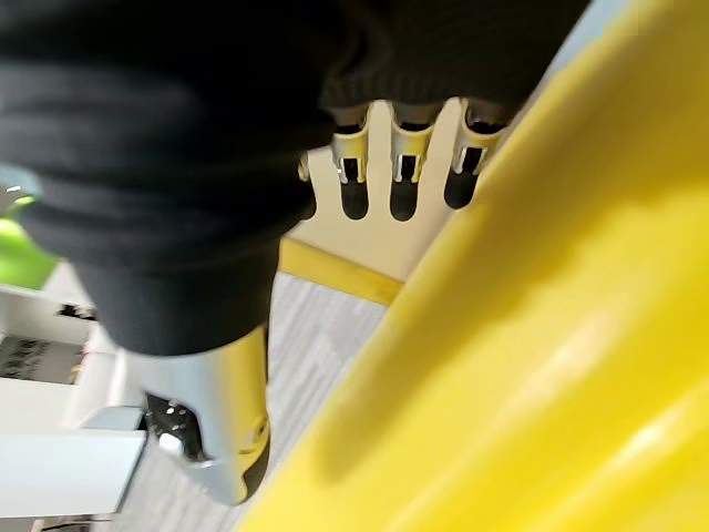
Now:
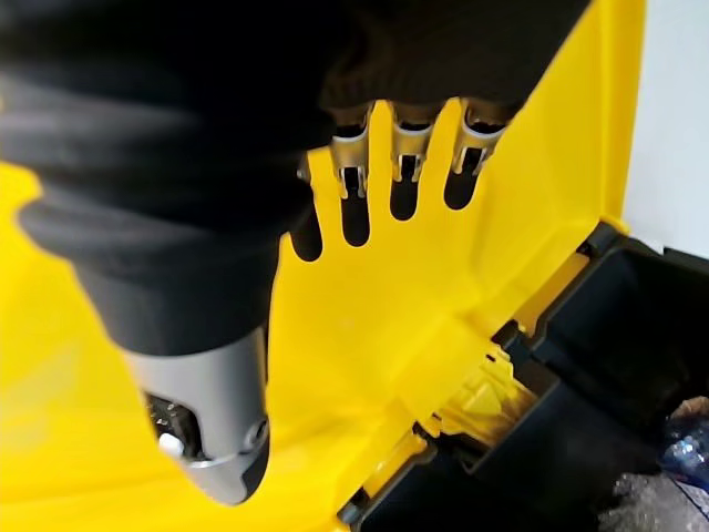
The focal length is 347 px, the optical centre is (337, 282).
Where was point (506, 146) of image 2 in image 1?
hidden
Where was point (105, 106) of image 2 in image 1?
on the gripper
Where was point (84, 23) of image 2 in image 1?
on the gripper
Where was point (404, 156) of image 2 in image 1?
on the gripper
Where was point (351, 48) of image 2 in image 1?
on the gripper
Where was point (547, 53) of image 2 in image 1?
on the gripper
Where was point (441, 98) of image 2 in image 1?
on the gripper
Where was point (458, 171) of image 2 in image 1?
on the gripper
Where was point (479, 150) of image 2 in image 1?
on the gripper
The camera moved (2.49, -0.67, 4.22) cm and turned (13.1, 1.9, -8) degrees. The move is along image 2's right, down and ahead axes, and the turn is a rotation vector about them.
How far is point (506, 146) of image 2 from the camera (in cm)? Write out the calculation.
In image 1: hidden, so can't triangulate
Depth by eye ≈ 21.6 cm
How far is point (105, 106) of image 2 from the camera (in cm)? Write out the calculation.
In image 1: it moves with the camera, so can't triangulate
Depth by eye ≈ 4.3 cm
